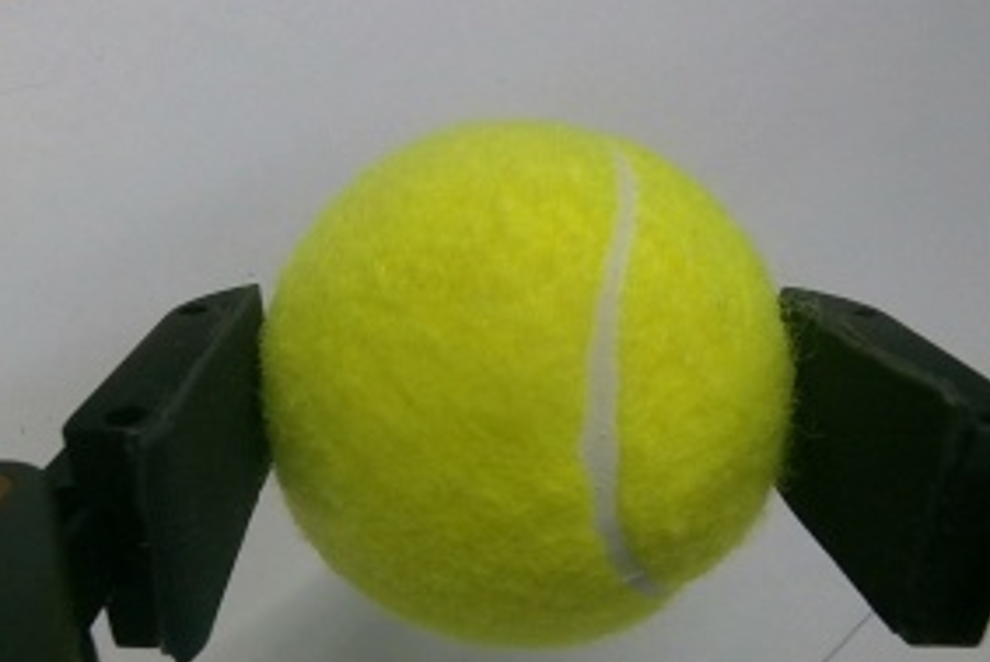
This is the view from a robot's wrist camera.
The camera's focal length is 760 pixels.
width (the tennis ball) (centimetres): 6.8
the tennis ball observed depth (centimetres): 8.5
